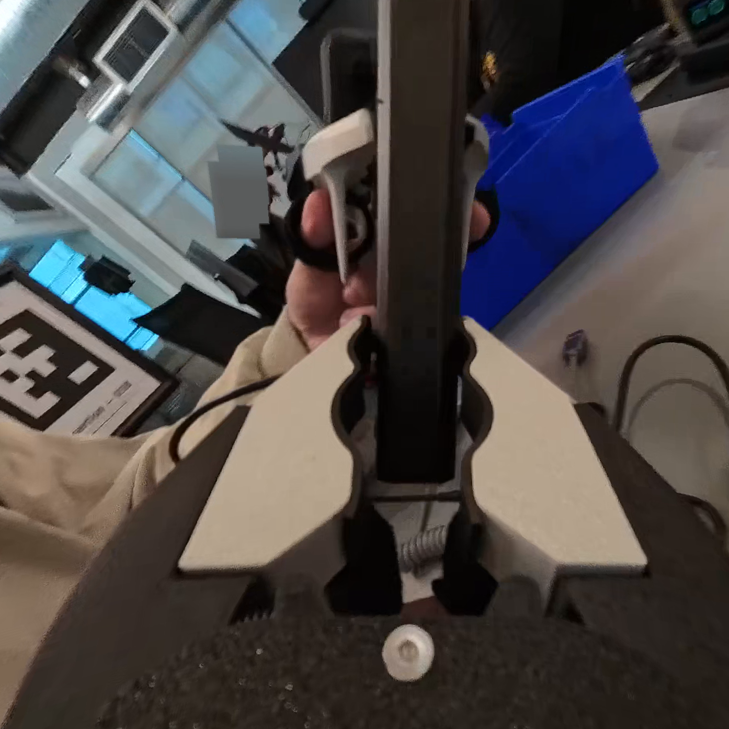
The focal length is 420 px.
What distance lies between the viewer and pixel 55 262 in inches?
200.91

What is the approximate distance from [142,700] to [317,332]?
231 millimetres

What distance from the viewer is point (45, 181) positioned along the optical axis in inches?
187.79

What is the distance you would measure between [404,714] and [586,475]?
49 mm

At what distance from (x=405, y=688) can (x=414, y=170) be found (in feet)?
0.347

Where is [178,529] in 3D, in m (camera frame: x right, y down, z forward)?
(-0.029, 0.027, 0.072)

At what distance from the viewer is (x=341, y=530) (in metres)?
0.071

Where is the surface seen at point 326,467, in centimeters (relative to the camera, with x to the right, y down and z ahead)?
(-0.6, 1.9, 8.0)

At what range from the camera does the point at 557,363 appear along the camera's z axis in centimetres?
29.1

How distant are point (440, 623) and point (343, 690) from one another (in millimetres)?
13

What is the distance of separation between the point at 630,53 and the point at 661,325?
0.573m

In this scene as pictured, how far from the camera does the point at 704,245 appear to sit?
0.255 m

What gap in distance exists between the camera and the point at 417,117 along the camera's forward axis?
0.346 ft

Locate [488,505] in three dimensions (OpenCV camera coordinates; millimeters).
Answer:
(22, 24, 69)

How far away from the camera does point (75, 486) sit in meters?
0.396

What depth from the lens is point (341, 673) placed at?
0.160 ft

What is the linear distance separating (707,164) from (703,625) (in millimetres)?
402

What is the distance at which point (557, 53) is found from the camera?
94.2 cm
